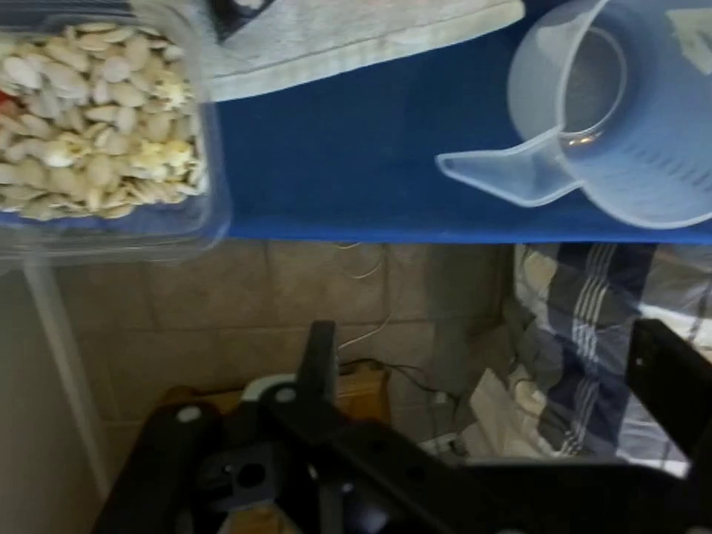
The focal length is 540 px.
(1) Which is the more distant of the spot at [390, 345] and the spot at [258, 406]?
Solution: the spot at [390, 345]
(2) Distance between the spot at [443, 294] and the spot at [28, 173] please
(Unit: meters)
Solution: 1.31 m
(3) Give me the range from the camera to the spot at [28, 173]. (Unit: meters)
Solution: 0.33 m
